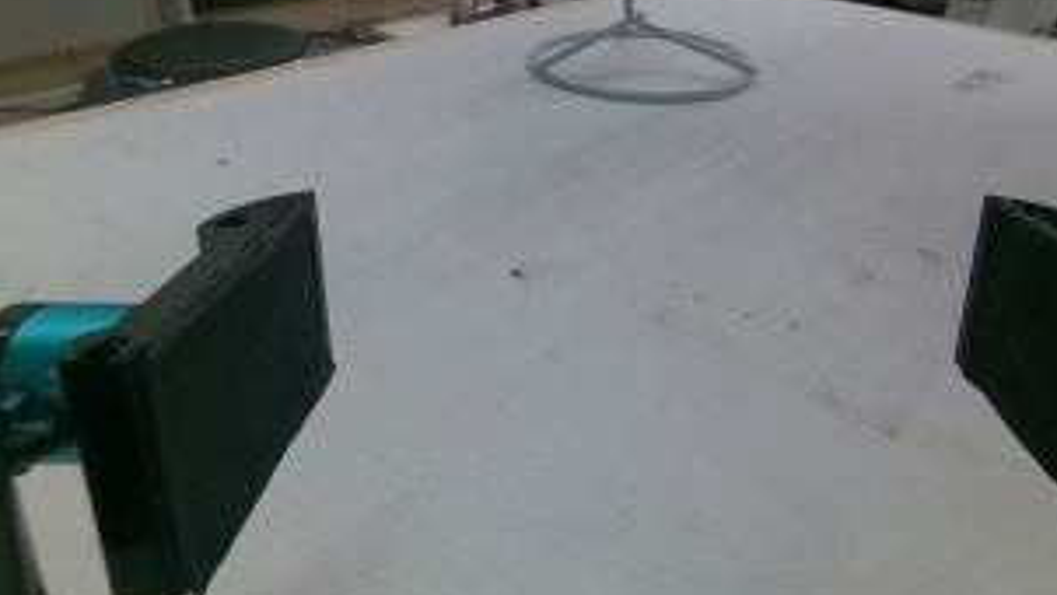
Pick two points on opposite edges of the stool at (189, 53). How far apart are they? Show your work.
True size ≈ 28.4 cm
Endpoints: (114, 70), (292, 31)
Size in pixels = √((292 - 114)² + (70 - 31)²) = 182 px
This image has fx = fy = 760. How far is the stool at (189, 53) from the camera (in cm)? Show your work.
Distance from the camera = focal length × true size / size in pixels = 760 × 28.4 / 182 = 118.6 cm
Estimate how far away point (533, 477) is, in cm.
17.2
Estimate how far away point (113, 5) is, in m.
1.74
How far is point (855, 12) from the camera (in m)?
0.61
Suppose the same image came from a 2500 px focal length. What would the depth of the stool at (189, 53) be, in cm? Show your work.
Distance from the camera = focal length × true size / size in pixels = 2500 × 28.4 / 182 = 390.1 cm
